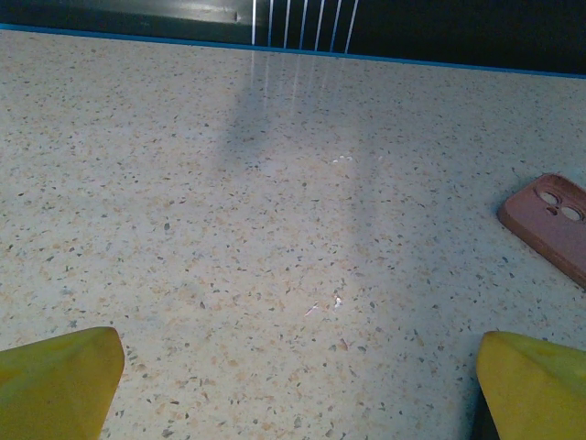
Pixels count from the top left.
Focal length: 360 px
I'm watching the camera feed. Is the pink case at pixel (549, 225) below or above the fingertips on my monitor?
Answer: The pink case at pixel (549, 225) appears above the fingertips in the picture.
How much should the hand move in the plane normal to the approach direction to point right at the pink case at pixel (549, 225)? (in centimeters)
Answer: Shift 17.5cm right and 4.2cm down.
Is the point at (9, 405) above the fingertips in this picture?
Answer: No.
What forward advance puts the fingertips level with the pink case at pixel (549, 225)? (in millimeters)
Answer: Approx. 153mm.
